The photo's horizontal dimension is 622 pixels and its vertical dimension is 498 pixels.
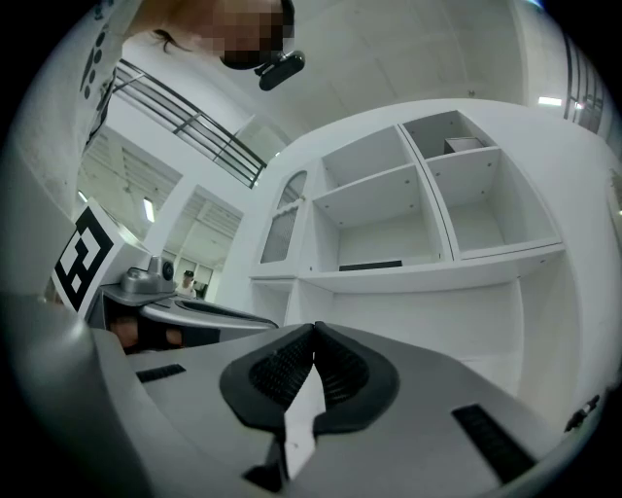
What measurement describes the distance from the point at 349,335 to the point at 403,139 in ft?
2.115

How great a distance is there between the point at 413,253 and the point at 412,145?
0.384 metres

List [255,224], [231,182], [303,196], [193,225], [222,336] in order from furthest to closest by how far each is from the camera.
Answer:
[193,225]
[231,182]
[255,224]
[303,196]
[222,336]

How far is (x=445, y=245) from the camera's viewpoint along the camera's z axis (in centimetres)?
24.2

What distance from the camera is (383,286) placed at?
398mm

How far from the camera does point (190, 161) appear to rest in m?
1.474

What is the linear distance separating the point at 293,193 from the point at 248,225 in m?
1.221

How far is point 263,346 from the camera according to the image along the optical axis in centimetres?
7.2

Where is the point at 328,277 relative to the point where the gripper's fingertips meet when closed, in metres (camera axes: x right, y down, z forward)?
(0.048, 0.020, 0.285)

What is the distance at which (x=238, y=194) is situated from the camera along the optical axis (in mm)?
2048

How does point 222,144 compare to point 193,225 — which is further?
point 193,225

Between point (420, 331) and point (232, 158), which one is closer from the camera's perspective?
point (420, 331)

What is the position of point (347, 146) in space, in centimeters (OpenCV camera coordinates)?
(16.8, -50.6, 61.6)

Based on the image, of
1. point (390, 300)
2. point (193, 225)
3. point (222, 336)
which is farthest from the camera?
point (193, 225)

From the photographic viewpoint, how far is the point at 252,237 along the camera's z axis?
57.44 inches

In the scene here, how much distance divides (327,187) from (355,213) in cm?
21.5

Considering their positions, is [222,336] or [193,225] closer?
[222,336]

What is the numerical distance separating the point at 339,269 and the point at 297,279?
261 mm

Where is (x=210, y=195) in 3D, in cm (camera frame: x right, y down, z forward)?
(-143.8, -78.5, 175.4)

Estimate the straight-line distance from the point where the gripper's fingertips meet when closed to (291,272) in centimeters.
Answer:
37.0

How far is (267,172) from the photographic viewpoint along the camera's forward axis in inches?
90.86

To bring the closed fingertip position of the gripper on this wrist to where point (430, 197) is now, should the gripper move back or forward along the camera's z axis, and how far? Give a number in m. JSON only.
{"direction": "forward", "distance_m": 0.189}

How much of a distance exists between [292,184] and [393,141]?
55.3 centimetres

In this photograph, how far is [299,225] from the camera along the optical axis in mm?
541

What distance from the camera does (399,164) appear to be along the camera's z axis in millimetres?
628

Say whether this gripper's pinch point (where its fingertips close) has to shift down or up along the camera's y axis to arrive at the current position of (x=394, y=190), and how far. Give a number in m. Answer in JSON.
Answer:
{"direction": "up", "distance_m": 0.265}

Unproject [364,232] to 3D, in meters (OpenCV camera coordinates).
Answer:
(0.239, -0.082, 0.650)
